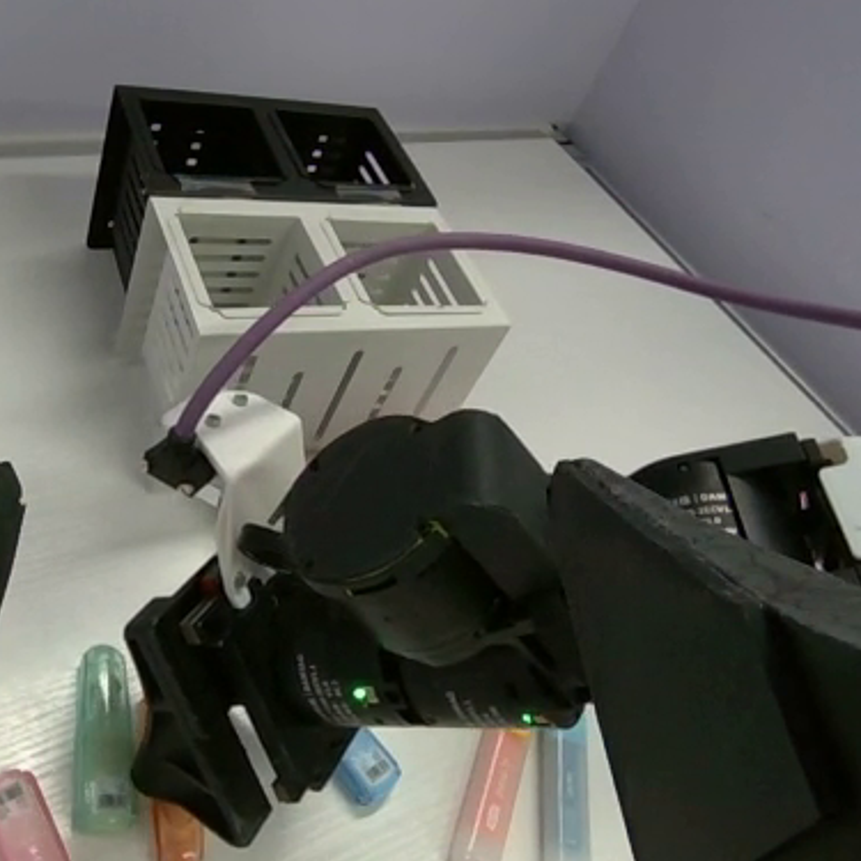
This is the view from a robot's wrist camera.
- Compute the distance along the gripper's forward axis from the finger tips to the white box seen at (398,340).
1. 0.24 metres 2. 0.86 metres 3. 0.12 metres 4. 0.45 metres
- 1
- In gripper-forward terms, how far away is the blue marker seen at (368,772) from the tips?
1. 0.03 metres 2. 0.04 metres 3. 0.07 metres 4. 0.11 metres
- 2
- L/R offset to the blue marker seen at (368,772) from the tips?
1. 0.03 metres right 2. 0.03 metres left
- 1
- How far the fingers are from the pink marker seen at (17,830)?
1. 0.30 metres 2. 0.21 metres 3. 0.14 metres 4. 0.43 metres
- 1
